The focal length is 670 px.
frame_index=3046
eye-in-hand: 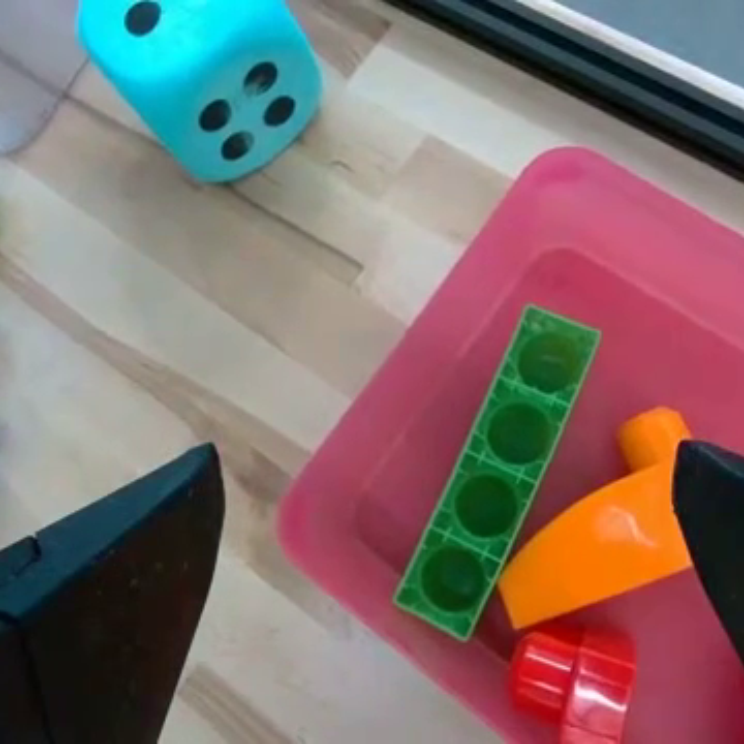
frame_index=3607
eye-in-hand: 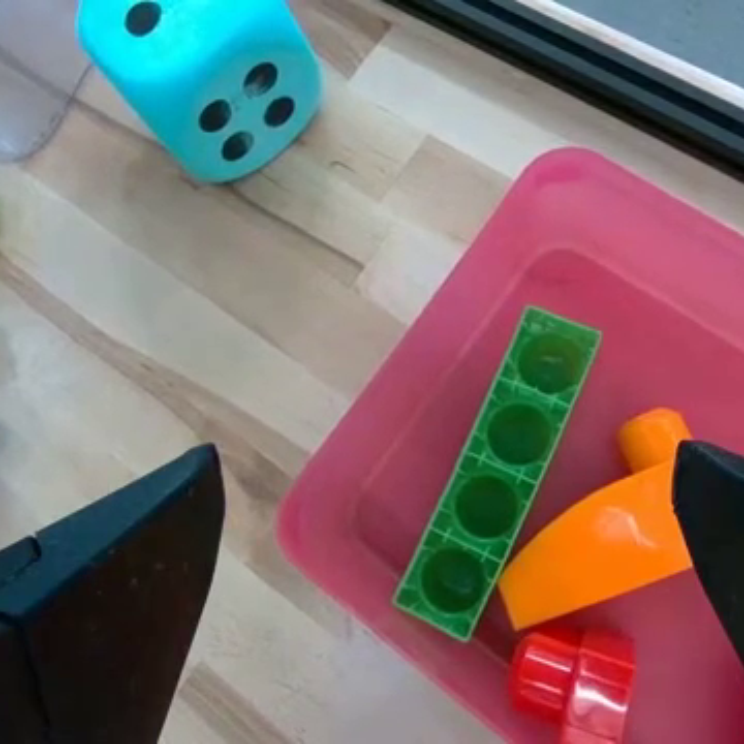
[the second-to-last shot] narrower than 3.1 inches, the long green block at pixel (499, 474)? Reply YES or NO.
YES.
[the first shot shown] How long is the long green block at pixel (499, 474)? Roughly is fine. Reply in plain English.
The longest side of the long green block at pixel (499, 474) is approximately 5 inches.
